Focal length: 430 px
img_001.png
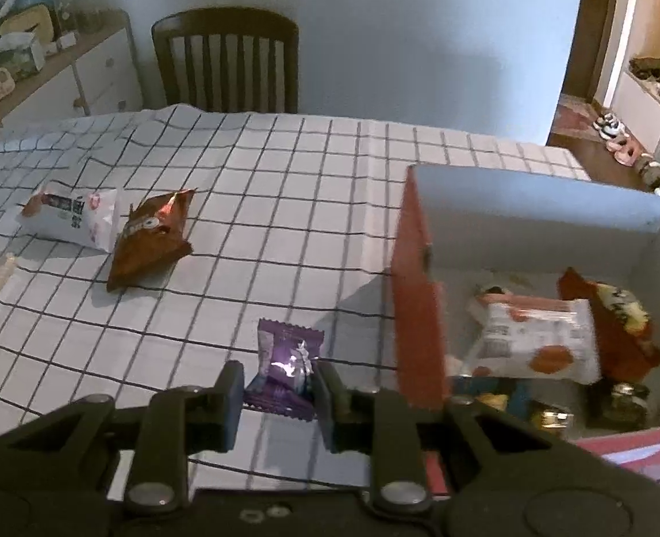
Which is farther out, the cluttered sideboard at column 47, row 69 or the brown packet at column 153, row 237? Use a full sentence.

Comparing the brown packet at column 153, row 237 and the cluttered sideboard at column 47, row 69, the more distant object is the cluttered sideboard.

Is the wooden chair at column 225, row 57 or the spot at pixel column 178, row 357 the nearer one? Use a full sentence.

Depth-wise, of the wooden chair at column 225, row 57 and the spot at pixel column 178, row 357, the nearer is the spot at pixel column 178, row 357.

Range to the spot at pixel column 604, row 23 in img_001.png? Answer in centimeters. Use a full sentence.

Along the camera's viewing axis, the spot at pixel column 604, row 23 in img_001.png is 207.8 cm out.

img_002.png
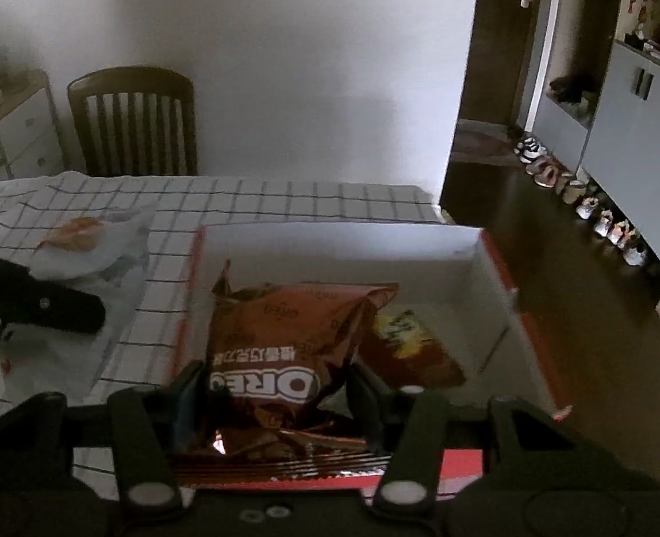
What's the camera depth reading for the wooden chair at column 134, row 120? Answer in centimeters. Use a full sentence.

Relative to the camera, the wooden chair at column 134, row 120 sits at a depth of 113.9 cm.

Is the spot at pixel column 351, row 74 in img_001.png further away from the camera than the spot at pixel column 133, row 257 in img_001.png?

yes

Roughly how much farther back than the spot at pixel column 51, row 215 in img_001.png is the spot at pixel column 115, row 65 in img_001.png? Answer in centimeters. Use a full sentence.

The range offset of the spot at pixel column 115, row 65 in img_001.png beyond the spot at pixel column 51, row 215 in img_001.png is 60.3 cm.

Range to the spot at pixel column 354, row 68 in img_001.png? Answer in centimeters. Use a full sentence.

The spot at pixel column 354, row 68 in img_001.png is at a depth of 110.7 cm.

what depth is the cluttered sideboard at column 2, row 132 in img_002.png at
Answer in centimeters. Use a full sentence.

The camera sees the cluttered sideboard at column 2, row 132 in img_002.png at a depth of 84.2 cm.

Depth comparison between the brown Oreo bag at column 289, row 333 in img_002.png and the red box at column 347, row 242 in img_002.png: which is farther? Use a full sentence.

Seen from the camera, of the brown Oreo bag at column 289, row 333 in img_002.png and the red box at column 347, row 242 in img_002.png the further one is the red box.

